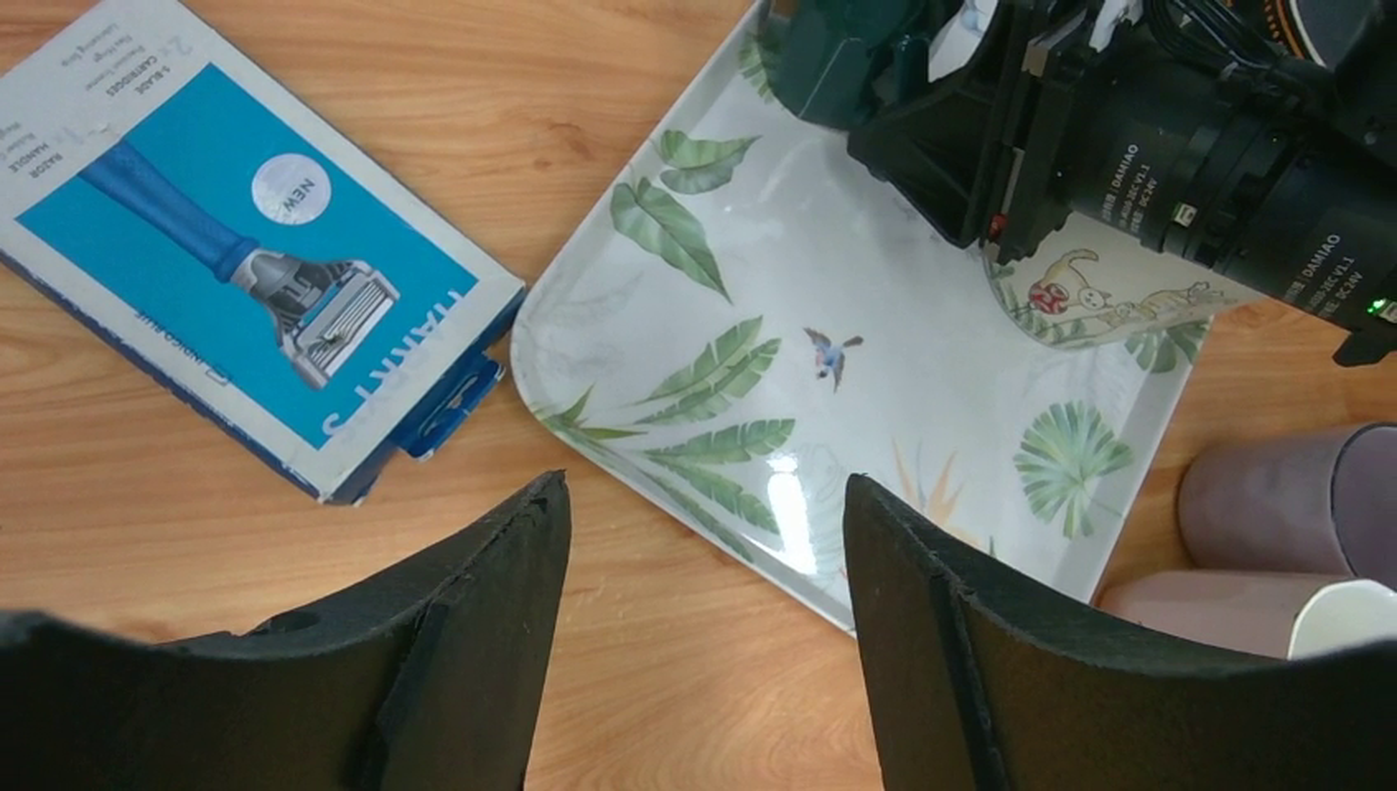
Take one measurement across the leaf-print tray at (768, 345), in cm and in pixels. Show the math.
Real span ~ 30.8 cm
Edge pixels: (613, 185), (1109, 550)
Apparent span = sqrt((1109 - 613)**2 + (550 - 185)**2) = 616 px
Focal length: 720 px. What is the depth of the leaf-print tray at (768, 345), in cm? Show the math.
Depth = focal length * real span / apparent span = 720 * 30.8 / 616 = 36.0 cm
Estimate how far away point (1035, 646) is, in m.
0.066
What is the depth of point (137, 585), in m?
0.270
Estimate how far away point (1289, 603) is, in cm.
27.6
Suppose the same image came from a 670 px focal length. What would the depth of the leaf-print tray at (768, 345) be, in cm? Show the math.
Depth = focal length * real span / apparent span = 670 * 30.8 / 616 = 33.5 cm
